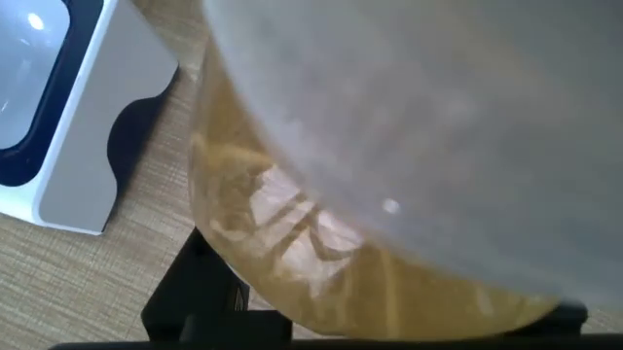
Question: What distance is the scanner located at <58, 146> from the camera at?
Answer: 13.6 cm

Question: Let me know whether the spot at <98, 141> is farther from the camera than 7 cm.
Answer: yes

Question: What's the z-distance of the spot at <23, 215> from the camera?
Answer: 13.6 cm

Question: need distance the scanner located at <58, 146> to the spot at <90, 273>
Answer: 7.2 cm

Question: Could you tell me how far apart the spot at <23, 215> and the spot at <49, 332> really are?
Answer: 6.7 cm

Question: depth of the spot at <54, 130>
Answer: 13.5 cm

